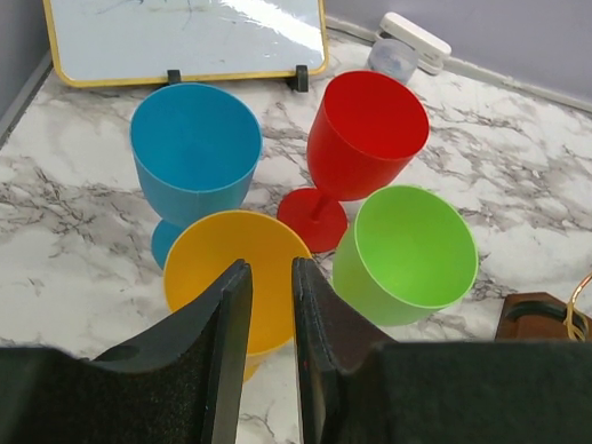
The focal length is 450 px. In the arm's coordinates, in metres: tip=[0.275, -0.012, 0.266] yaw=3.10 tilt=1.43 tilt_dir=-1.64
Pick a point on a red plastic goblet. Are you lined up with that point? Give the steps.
Red plastic goblet: at (369, 131)
Going straight down, the gripper lands at: (212, 396)
Gap right in the image ≈ 0.100 m
Gap up in the image ≈ 0.186 m
Image right, in the arm's axes = (cos(yaw), sin(yaw)) = (cos(3.10), sin(3.10)) = (-0.999, 0.042)
Image up, in the arm's axes = (-sin(yaw), cos(yaw)) = (-0.042, -0.999)
Move = gap right × image right + gap up × image up = 0.100 × (-0.999, 0.042) + 0.186 × (-0.042, -0.999) = (-0.108, -0.182) m
Target = tip + move = (0.275, -0.012) + (-0.108, -0.182) = (0.167, -0.194) m
Length of the move = √((-0.108)² + (-0.182)²) = 0.212 m
Lined up (within 0.02 m)? 0.212 ≥ 0.02, so no
